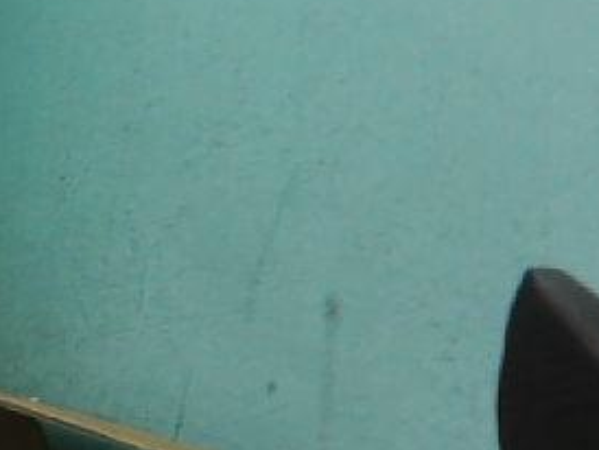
Can you tell me which is farther away, the surface at 562,420 or the surface at 315,278?

surface at 315,278

Quick one: depth of the surface at 239,407? I need it in centimeters. A rough figure will do. Number only.

42

Tell me the distance from the viewpoint to the surface at 49,143. I need it in centimeters. A rough figure will do. Number only.

44

